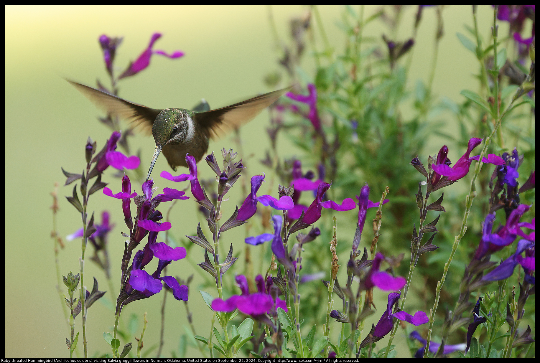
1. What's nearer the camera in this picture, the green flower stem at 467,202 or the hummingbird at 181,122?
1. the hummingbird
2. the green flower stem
2. the green flower stem
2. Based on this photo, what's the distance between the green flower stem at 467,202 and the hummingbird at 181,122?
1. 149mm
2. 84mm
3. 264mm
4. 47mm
1. 149mm
